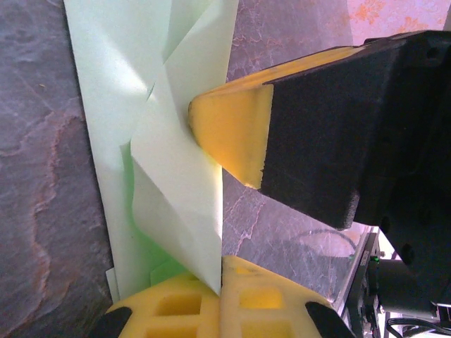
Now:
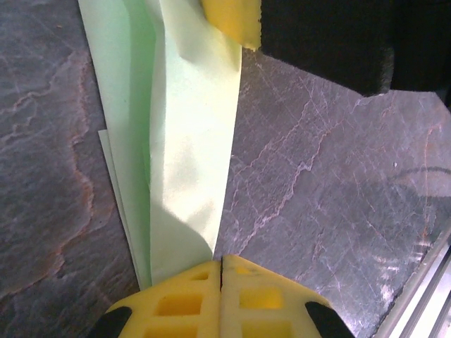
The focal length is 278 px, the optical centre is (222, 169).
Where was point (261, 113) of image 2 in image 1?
hidden
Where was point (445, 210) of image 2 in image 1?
[342, 271]
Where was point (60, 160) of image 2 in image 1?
[18, 231]
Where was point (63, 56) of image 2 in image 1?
[40, 116]
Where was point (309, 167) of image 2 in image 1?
[249, 236]
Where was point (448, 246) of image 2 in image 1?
[344, 303]
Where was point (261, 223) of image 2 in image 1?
hidden
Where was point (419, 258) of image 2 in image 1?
hidden
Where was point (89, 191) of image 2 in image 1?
[45, 267]
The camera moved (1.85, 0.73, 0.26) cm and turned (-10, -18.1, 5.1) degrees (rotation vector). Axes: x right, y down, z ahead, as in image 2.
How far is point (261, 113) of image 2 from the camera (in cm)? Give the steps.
Match in image 1: hidden, so can't triangulate
Estimated depth ≈ 11.4 cm
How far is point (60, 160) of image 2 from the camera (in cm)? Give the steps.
Match in image 1: (18, 231)
Lens distortion: small
Corrected for the turn = (18, 231) rotated by (10, 18.1, -5.1) degrees = (137, 187)
Disparity in x = 137 − 60 = 77 px
Pixels from centre = 137 − 222 = -85 px
Depth = (focal length × move right − pixels from centre × move ahead) ÷ disparity = (278 × 1.85 − (-85) × 0.26) ÷ 77 = (514.3 − (-22.1)) ÷ 77 = 536.4 ÷ 77 = 7.0 cm
